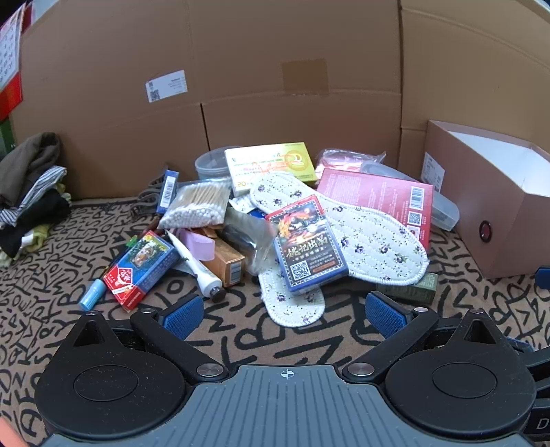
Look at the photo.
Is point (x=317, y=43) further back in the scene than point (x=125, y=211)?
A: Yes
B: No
B
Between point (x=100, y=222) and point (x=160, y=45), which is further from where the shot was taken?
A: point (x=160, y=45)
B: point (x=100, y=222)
B
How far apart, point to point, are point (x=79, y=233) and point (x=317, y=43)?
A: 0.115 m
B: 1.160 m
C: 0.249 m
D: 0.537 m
D
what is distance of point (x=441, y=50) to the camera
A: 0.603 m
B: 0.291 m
B
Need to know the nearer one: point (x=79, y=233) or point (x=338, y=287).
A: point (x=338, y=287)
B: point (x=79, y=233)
A
